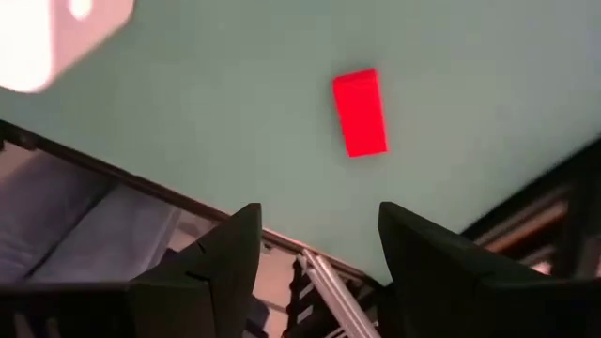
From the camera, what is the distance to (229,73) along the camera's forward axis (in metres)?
0.218

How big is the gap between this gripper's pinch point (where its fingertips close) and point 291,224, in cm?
20.3

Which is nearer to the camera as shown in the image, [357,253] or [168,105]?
[168,105]

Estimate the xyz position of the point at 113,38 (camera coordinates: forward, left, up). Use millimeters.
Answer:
(211, 130, 90)

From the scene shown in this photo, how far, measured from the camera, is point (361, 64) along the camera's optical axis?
0.203 m

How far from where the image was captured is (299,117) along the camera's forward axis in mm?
233

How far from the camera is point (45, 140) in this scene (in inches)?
10.90

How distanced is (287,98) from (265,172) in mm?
75

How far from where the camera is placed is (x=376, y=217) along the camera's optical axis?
0.287m

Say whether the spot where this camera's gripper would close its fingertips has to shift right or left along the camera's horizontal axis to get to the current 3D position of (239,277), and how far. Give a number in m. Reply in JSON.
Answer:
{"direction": "left", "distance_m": 0.026}

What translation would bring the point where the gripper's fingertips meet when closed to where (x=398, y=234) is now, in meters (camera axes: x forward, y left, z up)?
(-0.018, -0.019, -0.001)

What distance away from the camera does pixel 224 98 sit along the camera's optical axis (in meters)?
0.231

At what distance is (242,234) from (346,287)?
0.299 m

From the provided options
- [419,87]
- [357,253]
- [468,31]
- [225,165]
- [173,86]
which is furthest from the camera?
[357,253]

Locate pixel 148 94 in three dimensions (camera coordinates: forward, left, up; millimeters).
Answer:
(236, 117, 57)

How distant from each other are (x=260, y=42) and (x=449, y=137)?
153 mm

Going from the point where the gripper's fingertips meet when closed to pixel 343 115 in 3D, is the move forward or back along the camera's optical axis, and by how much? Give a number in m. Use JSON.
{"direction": "forward", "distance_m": 0.102}

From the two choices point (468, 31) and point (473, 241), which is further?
point (473, 241)

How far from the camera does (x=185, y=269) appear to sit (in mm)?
62

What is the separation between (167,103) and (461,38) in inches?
8.33

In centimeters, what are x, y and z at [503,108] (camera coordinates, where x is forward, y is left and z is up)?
(21.0, -14.1, 4.1)

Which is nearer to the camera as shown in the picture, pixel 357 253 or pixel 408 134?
pixel 408 134

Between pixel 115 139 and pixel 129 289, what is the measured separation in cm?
27.5

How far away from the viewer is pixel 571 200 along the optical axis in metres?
0.226

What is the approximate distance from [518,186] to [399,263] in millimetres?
217

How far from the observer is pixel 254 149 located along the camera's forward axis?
10.09 inches

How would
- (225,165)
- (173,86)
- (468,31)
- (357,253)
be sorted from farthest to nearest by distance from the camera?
(357,253), (225,165), (173,86), (468,31)
